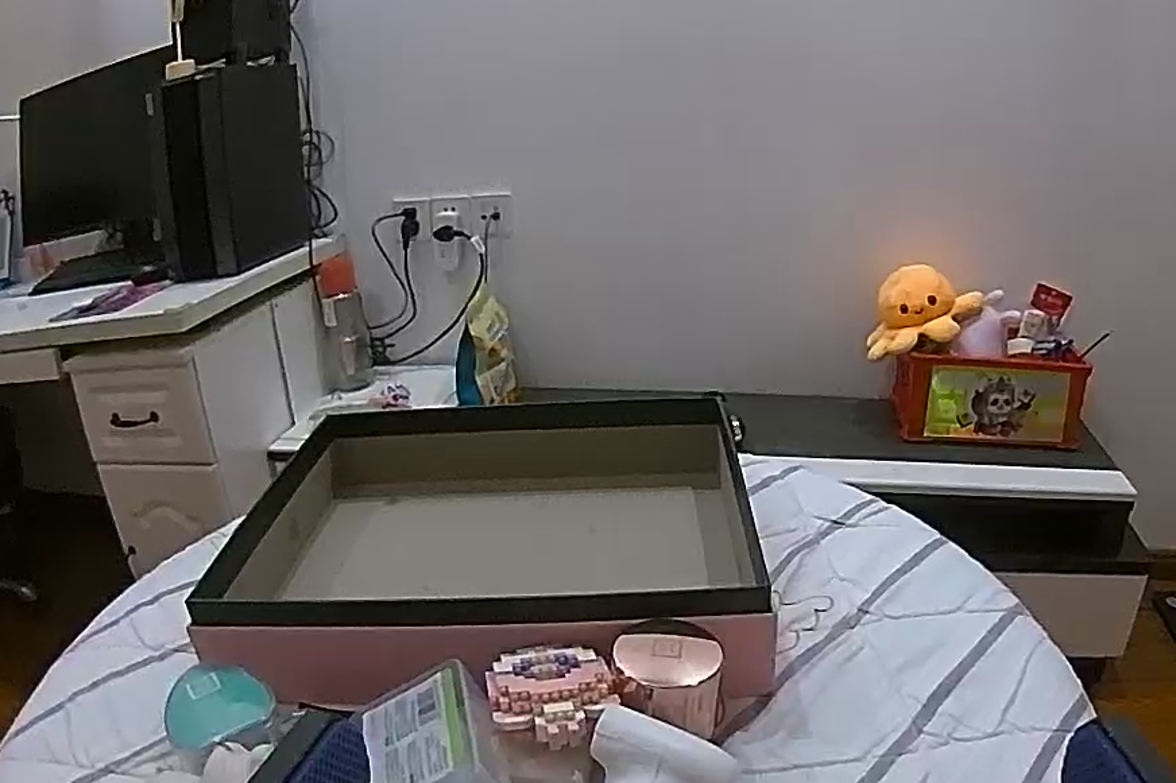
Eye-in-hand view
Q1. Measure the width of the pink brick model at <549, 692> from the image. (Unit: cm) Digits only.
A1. 5.1

